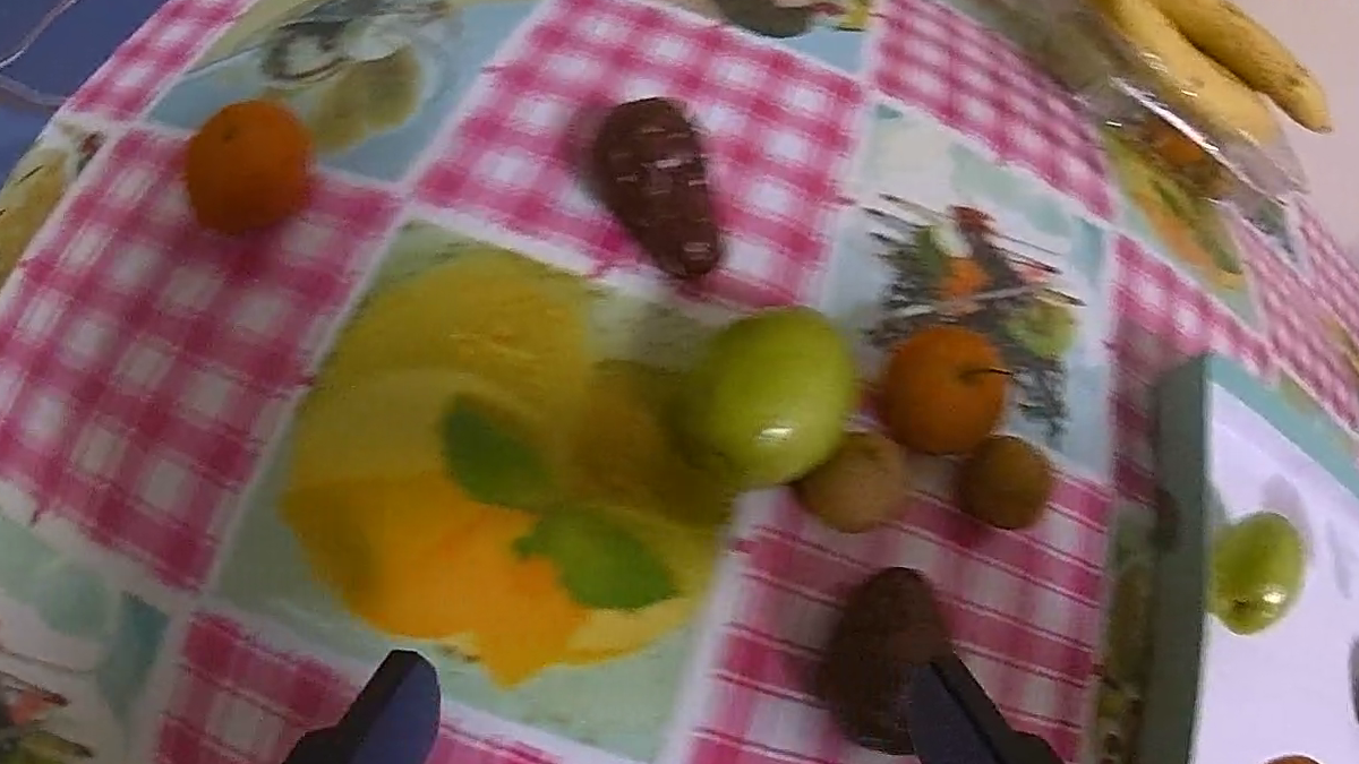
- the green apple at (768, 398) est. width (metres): 0.037
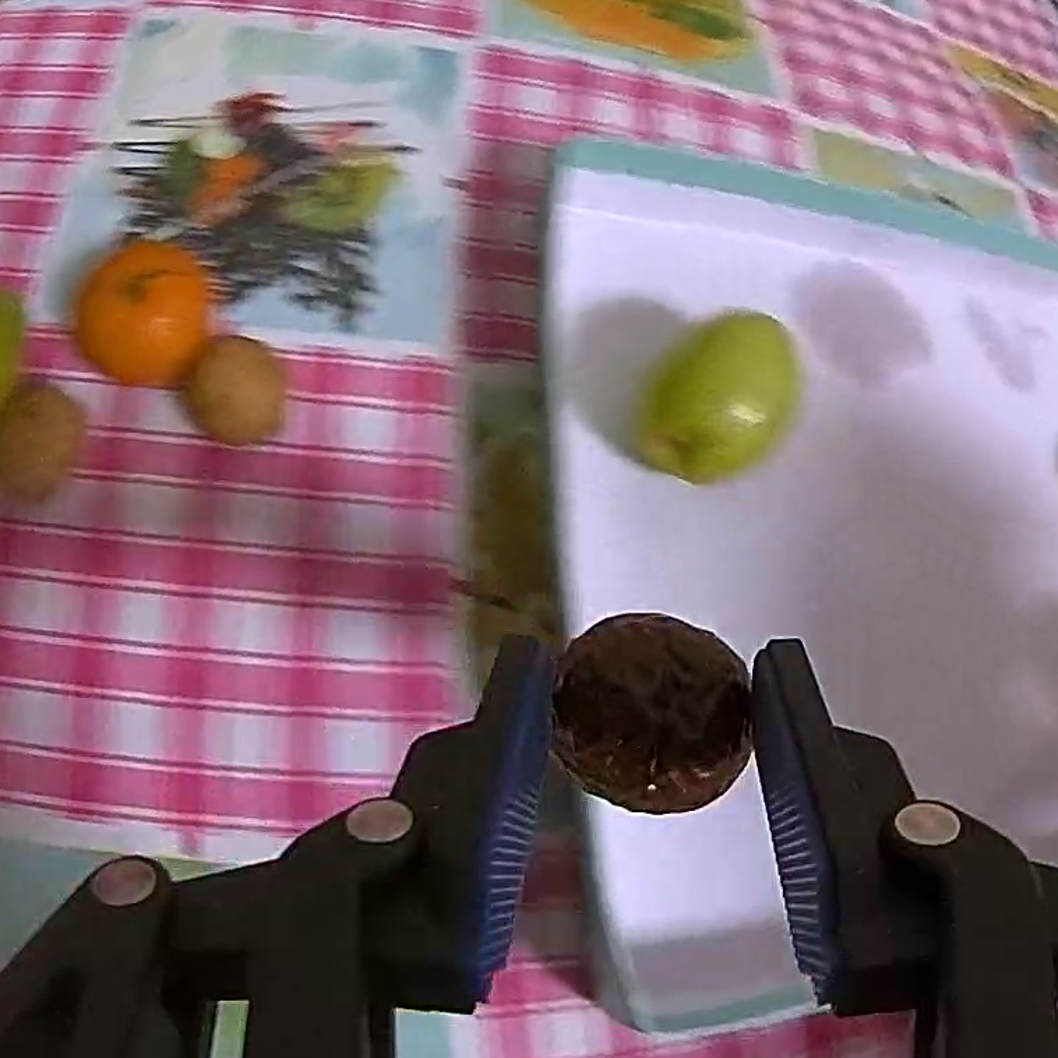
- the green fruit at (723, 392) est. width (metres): 0.034
